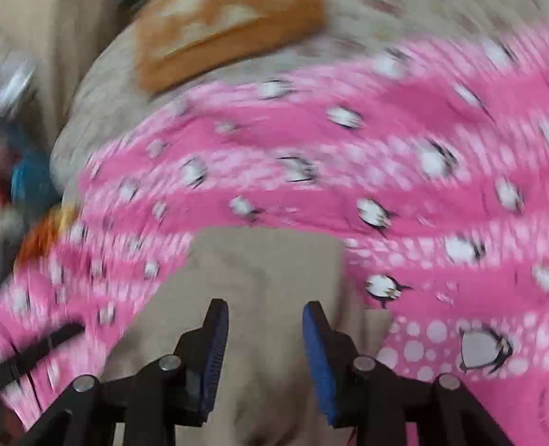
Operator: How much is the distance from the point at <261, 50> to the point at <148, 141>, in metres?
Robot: 0.285 metres
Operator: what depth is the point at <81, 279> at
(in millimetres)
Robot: 493 millimetres
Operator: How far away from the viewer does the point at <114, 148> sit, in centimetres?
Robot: 56.8 centimetres
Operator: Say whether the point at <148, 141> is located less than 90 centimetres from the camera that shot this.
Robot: yep
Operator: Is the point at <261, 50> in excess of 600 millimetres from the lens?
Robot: nope
